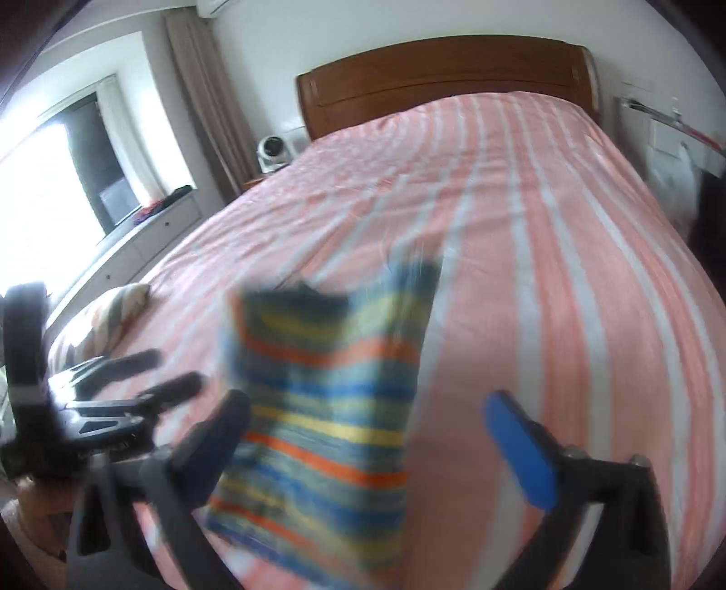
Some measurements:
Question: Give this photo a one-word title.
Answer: Bedroom

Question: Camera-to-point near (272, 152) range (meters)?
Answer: That's 1.757 m.

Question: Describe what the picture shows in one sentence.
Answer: Black grippers are in front of a bed with a pink and pale striped cover, with a multicoloured striped cloth near the left gripper and a bright window on the left.

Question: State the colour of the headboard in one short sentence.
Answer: The headboard is brown.

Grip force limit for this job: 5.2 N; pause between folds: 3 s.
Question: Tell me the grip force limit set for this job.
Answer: 5.2 N

